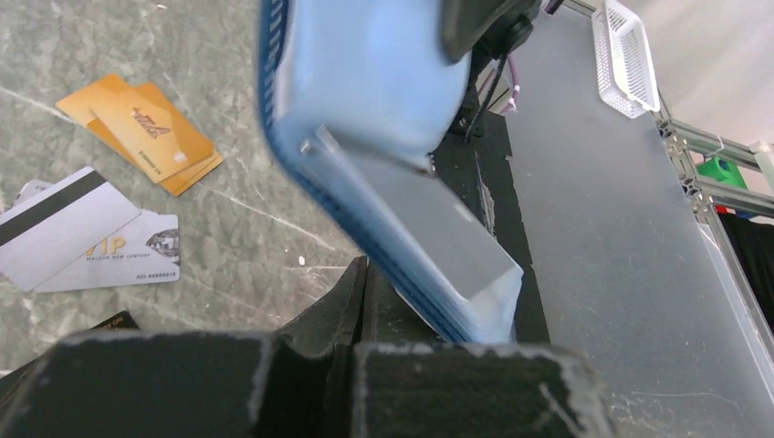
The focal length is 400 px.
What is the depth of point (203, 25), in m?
0.398
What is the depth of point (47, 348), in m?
0.248
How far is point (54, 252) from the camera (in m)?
0.268
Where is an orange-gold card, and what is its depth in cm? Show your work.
Pixel: (165, 145)
Endpoints: (115, 95), (187, 167)
Span in pixels = √((187 - 115)² + (167 - 95)²) = 102 px
Actual span ≈ 8.7 cm
Distance = focal length × actual span / span in pixels = 400 × 8.7 / 102 = 34.1 cm
